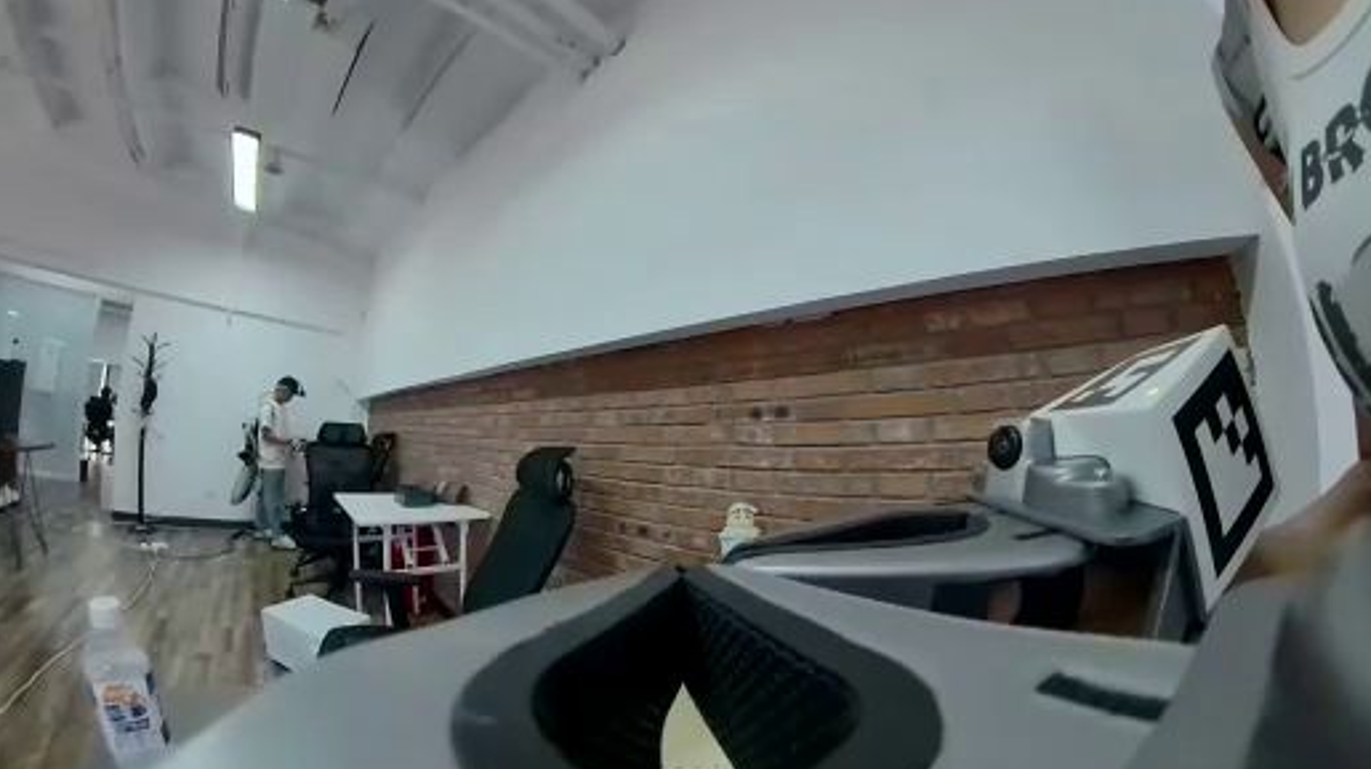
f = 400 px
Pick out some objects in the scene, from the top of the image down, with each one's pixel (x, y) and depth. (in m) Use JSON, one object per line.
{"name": "black office chair", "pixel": [339, 459], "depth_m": 2.406}
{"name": "white table", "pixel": [379, 517], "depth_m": 1.479}
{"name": "black office chair", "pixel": [536, 522], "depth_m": 1.160}

